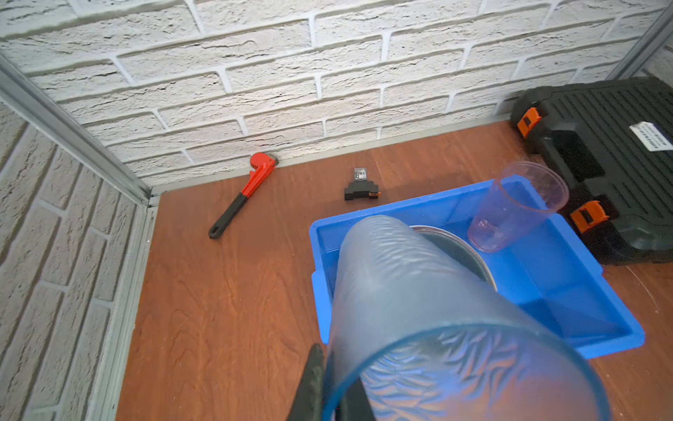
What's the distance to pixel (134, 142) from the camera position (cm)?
Approximately 50.3 centimeters.

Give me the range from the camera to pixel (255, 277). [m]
0.449 meters.

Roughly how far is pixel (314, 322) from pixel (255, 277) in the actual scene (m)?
About 0.138 meters.

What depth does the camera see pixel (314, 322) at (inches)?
Roughly 15.9 inches from the viewpoint.

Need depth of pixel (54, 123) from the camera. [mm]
Estimated at 411 millimeters.

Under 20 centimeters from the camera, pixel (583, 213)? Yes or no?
no

